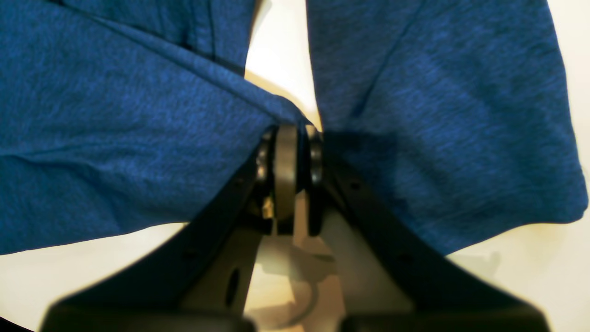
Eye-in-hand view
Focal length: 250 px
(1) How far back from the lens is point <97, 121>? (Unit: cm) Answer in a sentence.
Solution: From the viewpoint of this photo, point <97, 121> is 12.5 centimeters away.
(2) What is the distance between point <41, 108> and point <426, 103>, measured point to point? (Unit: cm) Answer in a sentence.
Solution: The actual distance between point <41, 108> and point <426, 103> is close to 18.9 centimeters.
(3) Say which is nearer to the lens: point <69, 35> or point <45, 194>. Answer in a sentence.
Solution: Of point <45, 194> and point <69, 35>, the one nearer the lens is point <69, 35>.
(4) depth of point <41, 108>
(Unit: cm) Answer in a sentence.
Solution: The distance from the camera to point <41, 108> is 12.7 centimeters.
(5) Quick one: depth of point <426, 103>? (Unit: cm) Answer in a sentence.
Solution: Relative to the camera, point <426, 103> sits at a depth of 11.4 centimeters.
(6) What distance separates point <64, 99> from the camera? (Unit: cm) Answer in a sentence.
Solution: The camera is separated from point <64, 99> by 12.8 centimeters.
